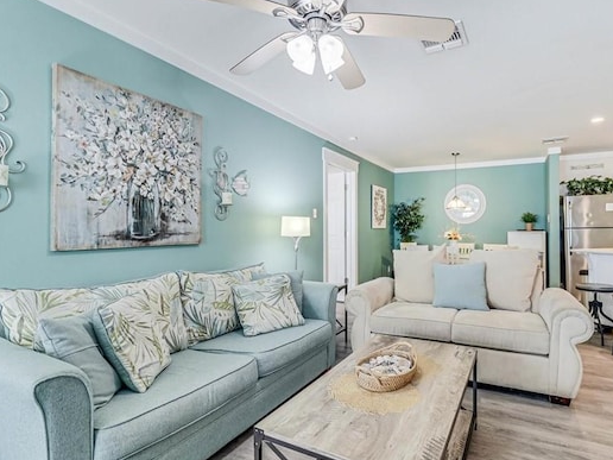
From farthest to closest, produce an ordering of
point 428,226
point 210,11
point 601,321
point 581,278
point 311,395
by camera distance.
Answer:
point 428,226 → point 581,278 → point 601,321 → point 210,11 → point 311,395

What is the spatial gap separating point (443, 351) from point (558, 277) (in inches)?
187

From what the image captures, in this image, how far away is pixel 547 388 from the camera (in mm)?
2330

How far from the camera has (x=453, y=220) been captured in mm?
6912

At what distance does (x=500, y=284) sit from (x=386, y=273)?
13.7ft

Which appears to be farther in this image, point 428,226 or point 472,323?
point 428,226

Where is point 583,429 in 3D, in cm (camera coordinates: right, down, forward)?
(166, 120, 200)

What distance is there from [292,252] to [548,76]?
2919 mm

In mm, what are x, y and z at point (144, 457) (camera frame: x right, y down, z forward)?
(-648, 914, 1466)

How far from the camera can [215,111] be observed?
308 centimetres

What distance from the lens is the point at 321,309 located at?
2952 mm

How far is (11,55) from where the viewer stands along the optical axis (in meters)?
1.94

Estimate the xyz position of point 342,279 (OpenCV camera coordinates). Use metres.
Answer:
(0.60, 0.82, 5.79)

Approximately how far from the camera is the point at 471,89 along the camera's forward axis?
127 inches

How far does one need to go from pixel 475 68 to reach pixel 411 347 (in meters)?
2.27

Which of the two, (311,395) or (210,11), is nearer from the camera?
(311,395)

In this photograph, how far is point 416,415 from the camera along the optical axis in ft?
4.35

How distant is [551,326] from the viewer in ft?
7.69

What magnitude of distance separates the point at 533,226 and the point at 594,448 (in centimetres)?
517

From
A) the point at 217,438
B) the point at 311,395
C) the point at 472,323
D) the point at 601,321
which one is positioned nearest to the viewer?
the point at 311,395

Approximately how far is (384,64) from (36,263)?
2.65 meters

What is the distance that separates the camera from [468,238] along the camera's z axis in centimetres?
676

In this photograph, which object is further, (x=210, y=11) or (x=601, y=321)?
(x=601, y=321)
